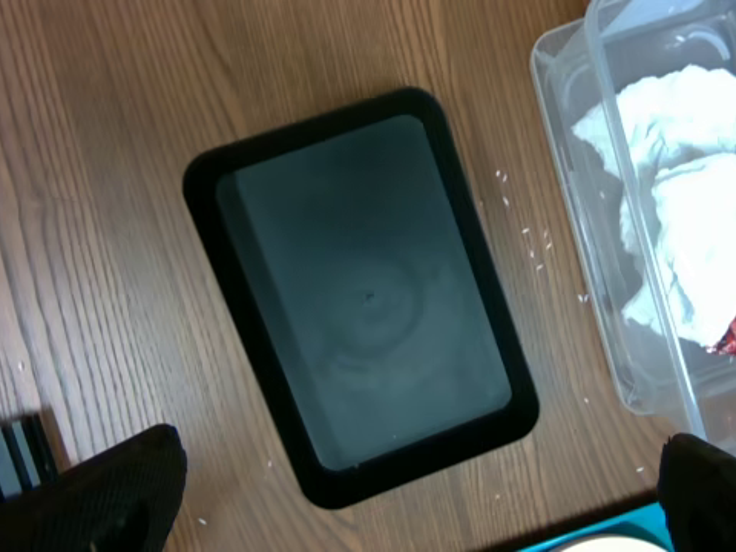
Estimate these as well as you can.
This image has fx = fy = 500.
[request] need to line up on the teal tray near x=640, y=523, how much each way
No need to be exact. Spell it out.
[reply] Right nineteen centimetres; down thirty-one centimetres
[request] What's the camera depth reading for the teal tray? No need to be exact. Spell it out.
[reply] Forty-three centimetres
